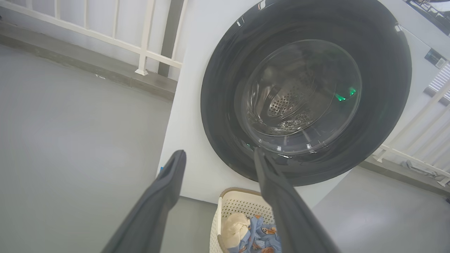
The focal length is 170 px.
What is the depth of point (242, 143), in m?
0.476
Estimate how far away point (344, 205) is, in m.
0.987
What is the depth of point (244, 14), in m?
0.324
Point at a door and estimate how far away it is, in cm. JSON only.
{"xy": [225, 70], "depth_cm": 37.5}
